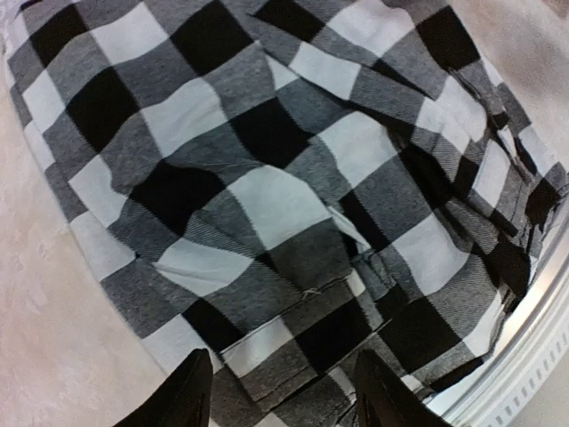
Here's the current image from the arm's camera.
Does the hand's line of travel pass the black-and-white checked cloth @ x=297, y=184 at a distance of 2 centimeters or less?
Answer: Nope
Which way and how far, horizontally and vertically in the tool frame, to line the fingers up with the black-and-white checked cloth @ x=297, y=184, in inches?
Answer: Right: 0.3 inches, then up: 1.4 inches.
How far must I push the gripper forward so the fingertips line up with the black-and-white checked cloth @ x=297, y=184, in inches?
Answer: Roughly 2.9 inches.
